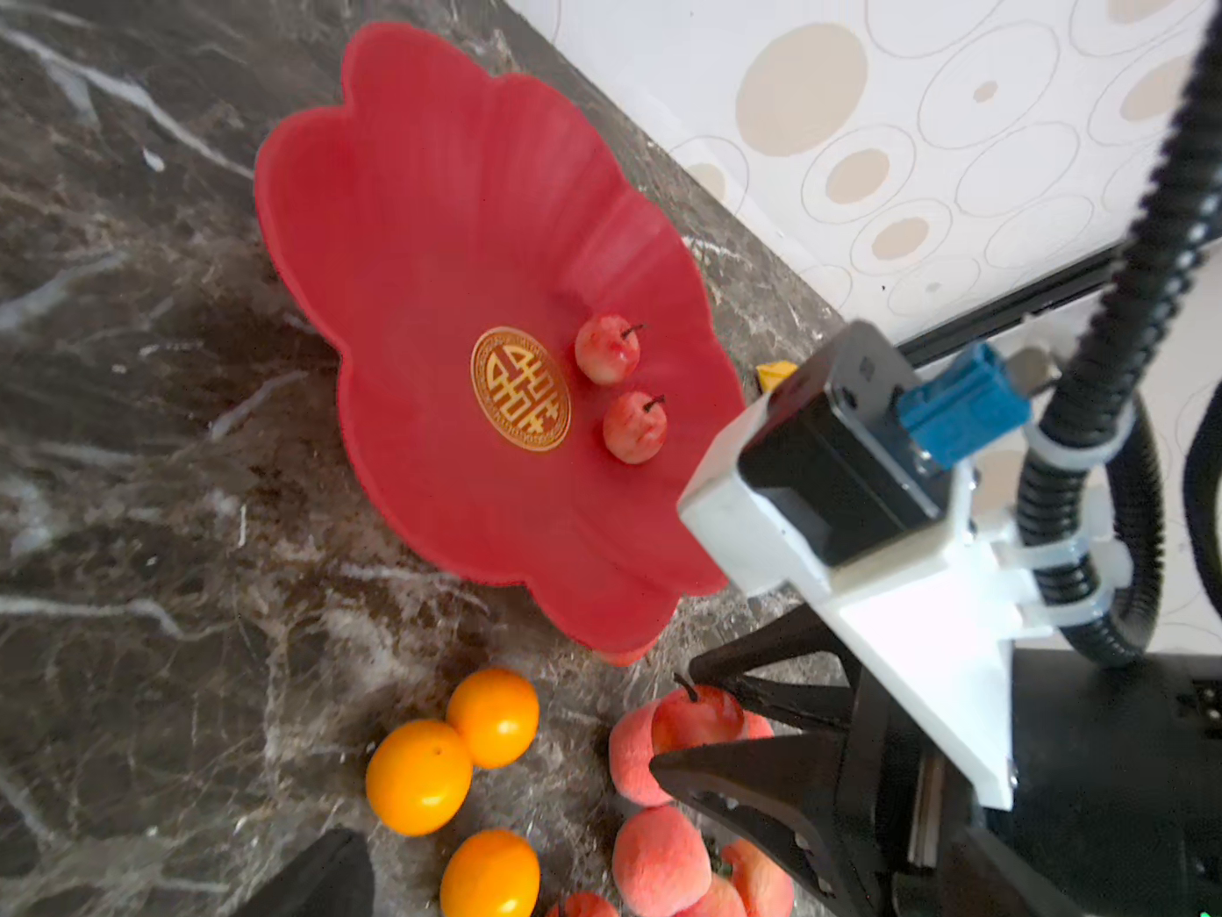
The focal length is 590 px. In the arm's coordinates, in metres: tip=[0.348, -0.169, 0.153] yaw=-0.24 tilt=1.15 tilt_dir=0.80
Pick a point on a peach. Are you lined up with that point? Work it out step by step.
Peach: pixel (659, 864)
Going straight down, the gripper lands at: (307, 841)
Error right in the image ~ 0.127 m
Error up in the image ~ -0.009 m
Image right, in the arm's axes = (cos(yaw), sin(yaw)) = (cos(-0.24), sin(-0.24)) = (0.971, -0.238)
Image up, in the arm's axes = (-sin(yaw), cos(yaw)) = (0.238, 0.971)
Move = error right * image right + error up * image up = 0.127 * (0.971, -0.238) + (-0.009) * (0.238, 0.971) = (0.121, -0.039) m
Goal = tip + move = (0.348, -0.169) + (0.121, -0.039) = (0.469, -0.208) m
Length of the move = sqrt(0.121**2 + (-0.039)**2) = 0.127 m
Lined up (within 0.02 m)? 0.127 >= 0.02, so no
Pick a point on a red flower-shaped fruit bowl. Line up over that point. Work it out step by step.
Red flower-shaped fruit bowl: pixel (460, 228)
Going straight down, the gripper lands at: (307, 841)
Error right in the image ~ 0.007 m
Error up in the image ~ 0.247 m
Image right, in the arm's axes = (cos(yaw), sin(yaw)) = (cos(-0.24), sin(-0.24)) = (0.971, -0.238)
Image up, in the arm's axes = (-sin(yaw), cos(yaw)) = (0.238, 0.971)
Move = error right * image right + error up * image up = 0.007 * (0.971, -0.238) + 0.247 * (0.238, 0.971) = (0.066, 0.238) m
Goal = tip + move = (0.348, -0.169) + (0.066, 0.238) = (0.414, 0.069) m
Length of the move = sqrt(0.066**2 + 0.238**2) = 0.247 m
Lined up before the move (within 0.02 m)? 0.247 >= 0.02, so no
